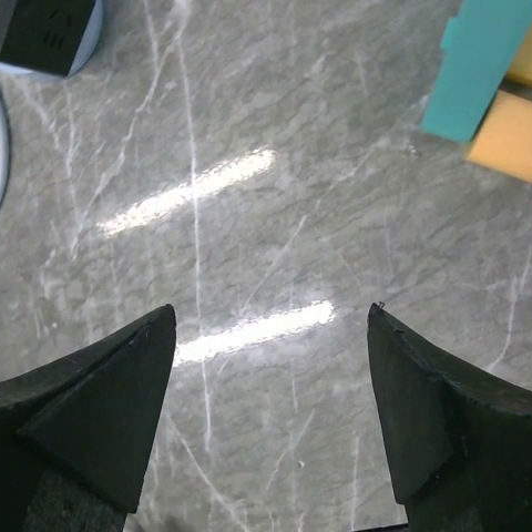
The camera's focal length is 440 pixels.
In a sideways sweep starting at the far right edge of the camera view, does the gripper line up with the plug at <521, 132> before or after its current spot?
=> before
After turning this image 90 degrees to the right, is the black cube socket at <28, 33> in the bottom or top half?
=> top
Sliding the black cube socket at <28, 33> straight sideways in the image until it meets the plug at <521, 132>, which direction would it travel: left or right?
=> right
